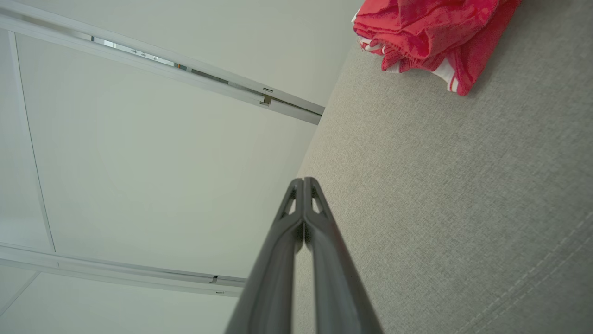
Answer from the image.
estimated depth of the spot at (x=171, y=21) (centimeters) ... 65.3
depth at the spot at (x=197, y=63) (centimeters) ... 71.9
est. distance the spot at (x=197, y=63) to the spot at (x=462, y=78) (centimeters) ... 75.0
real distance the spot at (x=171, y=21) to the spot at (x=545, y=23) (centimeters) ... 80.9
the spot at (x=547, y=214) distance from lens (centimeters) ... 13.1
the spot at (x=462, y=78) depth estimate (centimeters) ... 17.4
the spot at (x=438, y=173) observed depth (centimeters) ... 19.7
